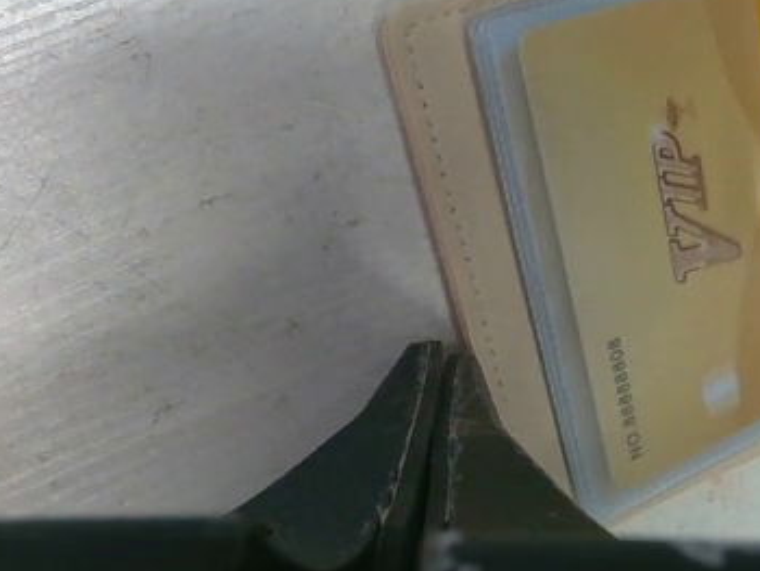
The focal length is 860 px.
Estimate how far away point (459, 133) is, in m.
0.14
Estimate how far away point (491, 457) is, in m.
0.10
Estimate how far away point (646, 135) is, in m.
0.15
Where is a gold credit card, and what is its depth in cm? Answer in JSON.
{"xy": [661, 105], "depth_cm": 15.3}
